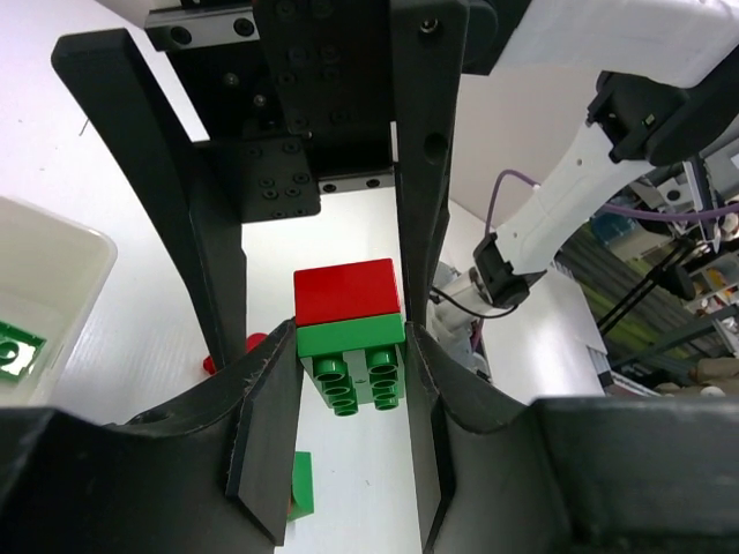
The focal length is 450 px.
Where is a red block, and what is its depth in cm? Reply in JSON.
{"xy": [352, 291], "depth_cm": 13.8}
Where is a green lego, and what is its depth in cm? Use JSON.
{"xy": [21, 346], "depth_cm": 30.4}
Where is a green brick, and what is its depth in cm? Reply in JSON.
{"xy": [360, 334], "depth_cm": 13.1}
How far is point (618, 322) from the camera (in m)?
3.282
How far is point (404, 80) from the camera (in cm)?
13.3
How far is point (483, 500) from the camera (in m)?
0.056
